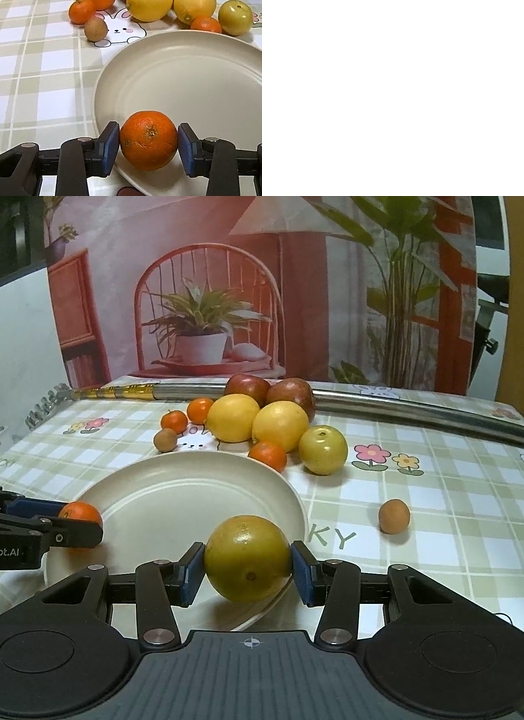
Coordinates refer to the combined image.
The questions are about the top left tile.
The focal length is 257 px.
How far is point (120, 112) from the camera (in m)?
0.210
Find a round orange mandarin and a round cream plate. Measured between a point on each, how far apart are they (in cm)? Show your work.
Round orange mandarin: at (148, 141), depth ≈ 13.8 cm
Round cream plate: at (186, 76), depth ≈ 25.2 cm
Gap across the image ≈ 5.0 cm
Depth gap = 25.2 - 13.8 = 11.4 cm
Straight-line distance = √(gap across the image² + depth gap²) = √(5.0² + 11.4²) = 12.4 cm
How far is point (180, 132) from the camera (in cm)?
13.6
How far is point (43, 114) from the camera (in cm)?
21.0
